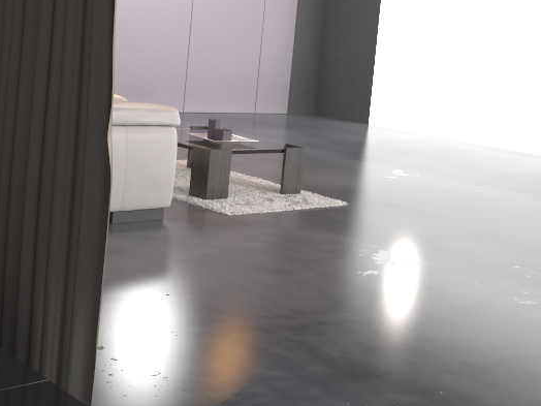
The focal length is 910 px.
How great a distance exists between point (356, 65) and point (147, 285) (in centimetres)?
744

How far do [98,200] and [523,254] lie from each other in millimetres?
2985

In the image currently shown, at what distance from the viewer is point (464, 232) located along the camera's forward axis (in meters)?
4.71

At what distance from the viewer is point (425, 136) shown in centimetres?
943

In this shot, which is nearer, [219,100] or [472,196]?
[472,196]

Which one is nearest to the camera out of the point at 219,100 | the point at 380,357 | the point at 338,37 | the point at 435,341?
the point at 380,357

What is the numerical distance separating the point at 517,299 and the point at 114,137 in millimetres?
1835

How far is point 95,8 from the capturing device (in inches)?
67.3

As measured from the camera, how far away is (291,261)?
12.5 feet

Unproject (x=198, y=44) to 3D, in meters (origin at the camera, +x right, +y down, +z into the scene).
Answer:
(-0.76, -1.66, 9.51)

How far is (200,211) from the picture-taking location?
464 centimetres

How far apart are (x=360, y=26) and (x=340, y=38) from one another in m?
0.35

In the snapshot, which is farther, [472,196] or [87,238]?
[472,196]

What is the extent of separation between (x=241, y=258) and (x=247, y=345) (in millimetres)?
1019

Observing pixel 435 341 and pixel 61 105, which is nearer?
pixel 61 105

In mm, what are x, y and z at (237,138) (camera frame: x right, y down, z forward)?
(-191, -376, 5358)

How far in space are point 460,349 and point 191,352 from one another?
85 cm

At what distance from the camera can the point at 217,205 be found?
4.75m

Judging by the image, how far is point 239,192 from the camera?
17.0 ft

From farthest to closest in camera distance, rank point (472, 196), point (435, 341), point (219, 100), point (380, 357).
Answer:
point (219, 100), point (472, 196), point (435, 341), point (380, 357)

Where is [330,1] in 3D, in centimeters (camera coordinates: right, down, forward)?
(71, -237, 1058)

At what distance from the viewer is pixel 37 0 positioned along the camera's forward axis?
1924 mm

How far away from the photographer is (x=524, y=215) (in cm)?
537
